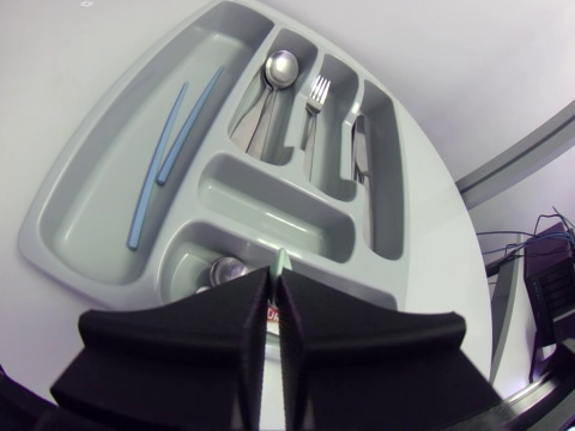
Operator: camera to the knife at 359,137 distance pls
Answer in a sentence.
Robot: Looking through the camera, the knife at 359,137 is about 35.0 cm away.
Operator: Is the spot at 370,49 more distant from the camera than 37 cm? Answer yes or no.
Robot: yes
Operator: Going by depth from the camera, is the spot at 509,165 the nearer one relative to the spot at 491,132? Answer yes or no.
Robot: yes
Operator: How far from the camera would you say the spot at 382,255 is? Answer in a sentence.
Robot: The camera sees the spot at 382,255 at a depth of 25.5 cm.
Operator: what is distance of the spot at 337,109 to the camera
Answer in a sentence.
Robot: From the look of it, the spot at 337,109 is 32.7 cm from the camera.
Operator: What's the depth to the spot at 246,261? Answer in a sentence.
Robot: From the look of it, the spot at 246,261 is 18.9 cm from the camera.
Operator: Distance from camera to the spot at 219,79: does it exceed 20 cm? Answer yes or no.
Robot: yes
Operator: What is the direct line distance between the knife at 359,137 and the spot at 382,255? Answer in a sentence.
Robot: From the knife at 359,137 to the spot at 382,255 it is 17.4 cm.
